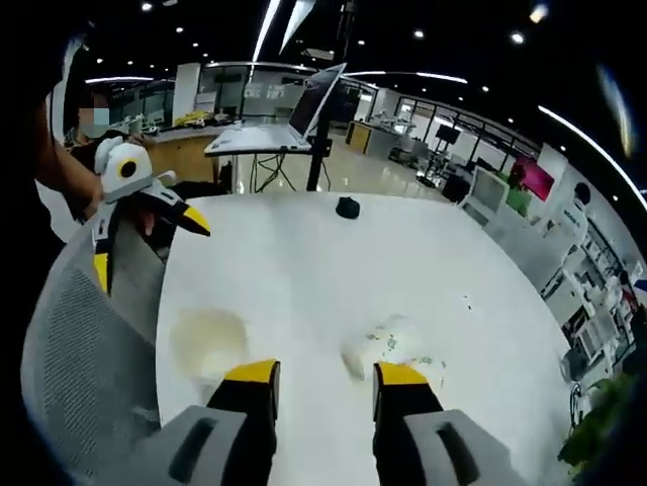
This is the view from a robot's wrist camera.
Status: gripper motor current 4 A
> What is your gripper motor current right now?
4 A
> Say which is more distant from the camera: the surface at 235,112 or the point seen at 303,263.
The surface at 235,112.
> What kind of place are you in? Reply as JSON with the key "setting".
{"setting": "office"}
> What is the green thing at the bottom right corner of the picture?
A leafy plant
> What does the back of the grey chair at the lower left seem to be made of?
It seems to be made of mesh fabric.
